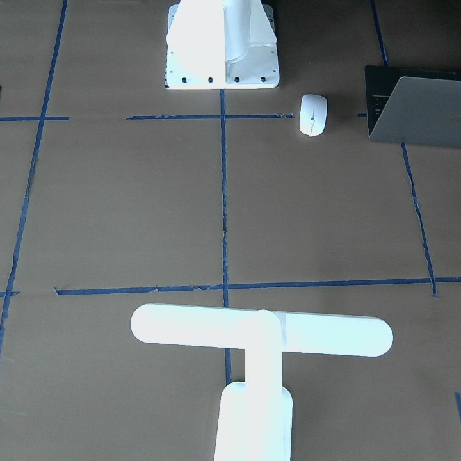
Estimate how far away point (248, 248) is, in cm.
87.2
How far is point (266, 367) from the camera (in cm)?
43.6
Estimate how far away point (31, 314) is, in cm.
79.9
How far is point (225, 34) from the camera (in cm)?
95.0
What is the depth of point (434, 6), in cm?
118.1
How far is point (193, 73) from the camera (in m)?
1.026
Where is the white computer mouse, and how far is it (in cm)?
(312, 121), 97.3 cm
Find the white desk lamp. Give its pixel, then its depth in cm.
(255, 415), 42.5 cm
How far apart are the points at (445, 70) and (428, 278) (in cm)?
54.5
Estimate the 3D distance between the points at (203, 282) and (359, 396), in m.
0.344
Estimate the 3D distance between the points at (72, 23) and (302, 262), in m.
0.823
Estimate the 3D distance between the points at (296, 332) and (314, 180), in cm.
52.7
